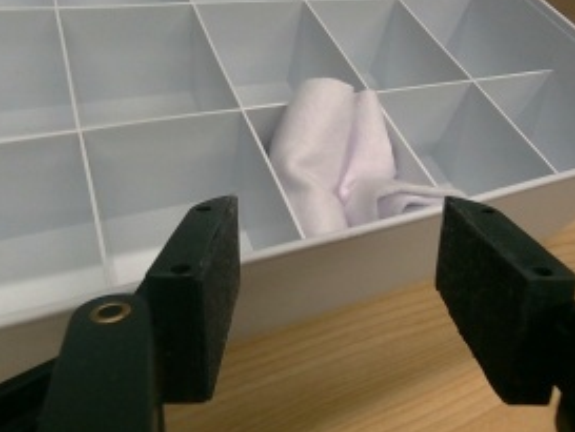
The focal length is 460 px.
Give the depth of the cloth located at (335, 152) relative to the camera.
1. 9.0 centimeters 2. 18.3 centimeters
2
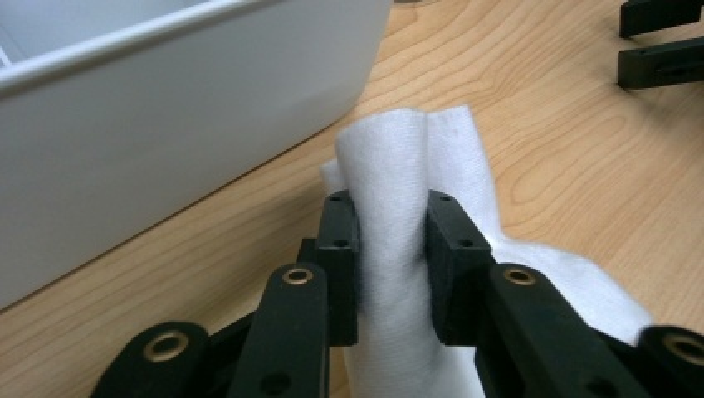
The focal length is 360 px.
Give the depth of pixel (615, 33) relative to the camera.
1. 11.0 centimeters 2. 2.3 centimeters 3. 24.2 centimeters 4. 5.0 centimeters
3
